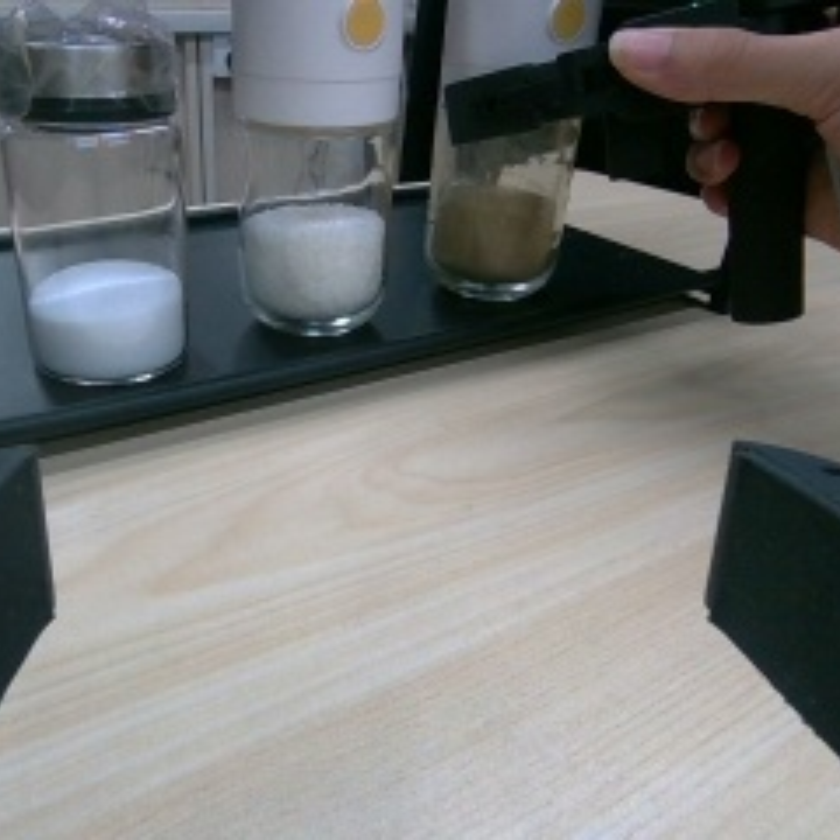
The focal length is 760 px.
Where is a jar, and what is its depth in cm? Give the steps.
Location: (89, 148)
Edges: (11, 216), (183, 208)
Apparent size = sqrt((183 - 11)^2 + (216 - 208)^2) = 172 px
Real size ≈ 5.3 cm
Depth = focal length * real size / apparent size = 760 * 5.3 / 172 = 23.4 cm
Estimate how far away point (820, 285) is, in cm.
41.1
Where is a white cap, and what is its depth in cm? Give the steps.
Location: (316, 47)
Edges: (236, 63), (400, 63)
Apparent size = 400 - 236 = 164 px
Real size ≈ 5.5 cm
Depth = focal length * real size / apparent size = 760 * 5.5 / 164 = 25.5 cm
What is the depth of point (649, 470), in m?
0.24
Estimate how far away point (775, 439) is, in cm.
26.4
